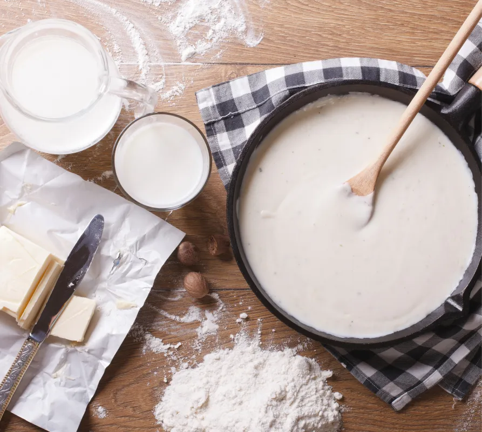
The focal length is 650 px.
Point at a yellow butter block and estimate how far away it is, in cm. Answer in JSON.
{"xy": [40, 295], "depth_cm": 61.9}
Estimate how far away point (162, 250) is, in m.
0.632
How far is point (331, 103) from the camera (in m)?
0.573
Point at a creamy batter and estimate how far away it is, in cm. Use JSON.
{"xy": [337, 225], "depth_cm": 56.7}
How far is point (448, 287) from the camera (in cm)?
57.8
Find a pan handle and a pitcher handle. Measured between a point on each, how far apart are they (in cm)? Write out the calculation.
Pan handle: at (465, 102), depth ≈ 57.1 cm
Pitcher handle: at (134, 94), depth ≈ 58.5 cm
Difference in the image plane ≈ 29.4 cm
Depth difference = 58.5 - 57.1 = 1.4 cm
Distance = √(difference in the image plane² + depth difference²) = √(29.4² + 1.4²) = 29.4 cm
